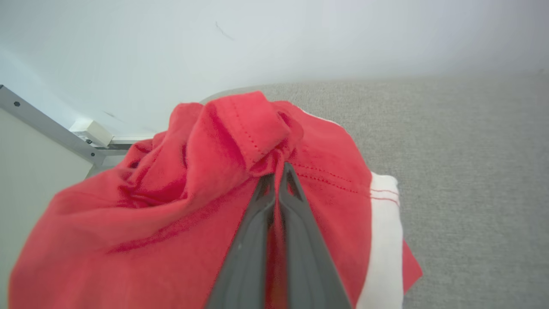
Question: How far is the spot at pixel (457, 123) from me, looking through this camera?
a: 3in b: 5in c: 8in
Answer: c: 8in

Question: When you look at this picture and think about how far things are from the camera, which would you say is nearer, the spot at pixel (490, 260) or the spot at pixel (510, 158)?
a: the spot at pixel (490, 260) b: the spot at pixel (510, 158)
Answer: a: the spot at pixel (490, 260)

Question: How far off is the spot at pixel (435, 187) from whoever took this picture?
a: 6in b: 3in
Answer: a: 6in

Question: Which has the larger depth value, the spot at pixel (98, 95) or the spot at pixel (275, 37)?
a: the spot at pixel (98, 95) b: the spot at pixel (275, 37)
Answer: a: the spot at pixel (98, 95)

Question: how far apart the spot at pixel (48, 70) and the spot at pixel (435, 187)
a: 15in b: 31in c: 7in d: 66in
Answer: b: 31in

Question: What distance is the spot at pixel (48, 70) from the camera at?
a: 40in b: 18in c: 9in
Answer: b: 18in

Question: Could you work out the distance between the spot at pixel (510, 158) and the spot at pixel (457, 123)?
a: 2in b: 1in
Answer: a: 2in

